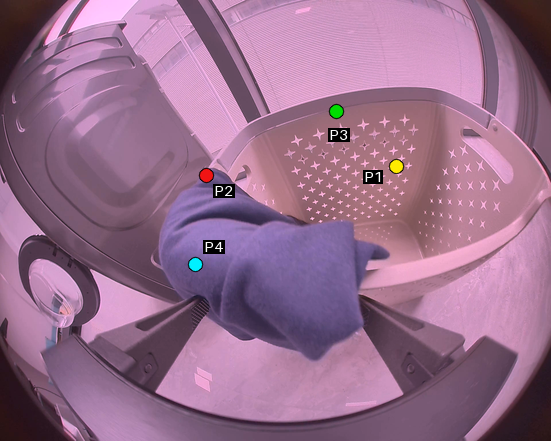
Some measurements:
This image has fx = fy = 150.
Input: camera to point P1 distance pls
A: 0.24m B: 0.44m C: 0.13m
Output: A
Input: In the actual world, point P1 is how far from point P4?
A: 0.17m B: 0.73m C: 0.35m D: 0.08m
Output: C
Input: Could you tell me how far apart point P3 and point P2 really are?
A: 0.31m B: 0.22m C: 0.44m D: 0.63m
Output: B
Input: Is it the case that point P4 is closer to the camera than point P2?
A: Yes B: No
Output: A
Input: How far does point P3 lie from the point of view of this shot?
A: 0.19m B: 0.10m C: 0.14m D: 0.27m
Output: A
